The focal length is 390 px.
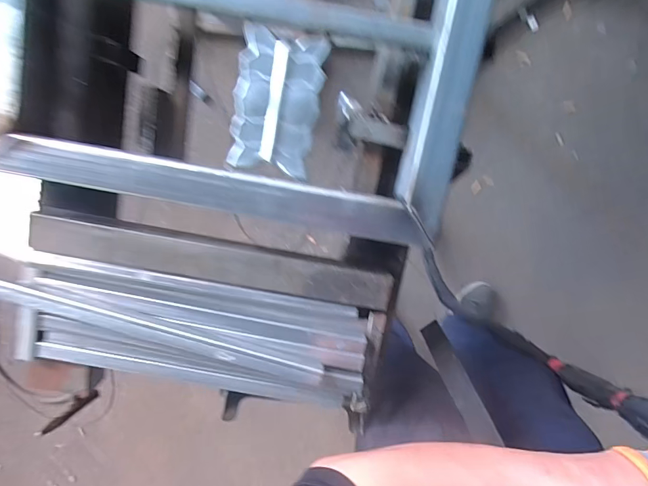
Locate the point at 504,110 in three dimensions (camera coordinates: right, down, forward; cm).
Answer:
(57.8, -42.4, 126.4)

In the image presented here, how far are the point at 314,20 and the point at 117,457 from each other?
171.4 cm

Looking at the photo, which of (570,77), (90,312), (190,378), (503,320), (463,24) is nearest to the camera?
(463,24)

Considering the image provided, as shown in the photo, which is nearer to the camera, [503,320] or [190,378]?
[190,378]

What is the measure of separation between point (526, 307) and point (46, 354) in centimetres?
139.1

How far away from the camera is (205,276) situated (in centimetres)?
44.1

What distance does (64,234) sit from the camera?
426mm

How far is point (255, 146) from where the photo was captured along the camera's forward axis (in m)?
0.399

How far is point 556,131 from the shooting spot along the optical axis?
1225 millimetres

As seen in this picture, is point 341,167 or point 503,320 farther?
point 503,320

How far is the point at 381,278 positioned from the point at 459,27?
10.04 inches

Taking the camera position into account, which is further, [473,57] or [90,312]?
[90,312]

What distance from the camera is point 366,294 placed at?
442mm

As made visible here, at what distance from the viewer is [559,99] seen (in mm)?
1189

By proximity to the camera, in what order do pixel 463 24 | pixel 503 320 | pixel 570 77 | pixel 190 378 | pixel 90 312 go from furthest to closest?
pixel 503 320, pixel 570 77, pixel 190 378, pixel 90 312, pixel 463 24

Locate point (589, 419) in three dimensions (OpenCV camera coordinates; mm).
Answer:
(427, 284, 634)

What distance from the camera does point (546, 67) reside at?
3.866 feet

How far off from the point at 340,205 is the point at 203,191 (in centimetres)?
13.3

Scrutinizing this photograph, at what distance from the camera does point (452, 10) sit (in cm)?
35.2

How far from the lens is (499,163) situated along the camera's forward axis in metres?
1.346

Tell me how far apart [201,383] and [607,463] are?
415mm

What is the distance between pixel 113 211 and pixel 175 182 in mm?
185

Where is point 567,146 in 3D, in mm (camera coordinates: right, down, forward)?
(758, -300, 1229)
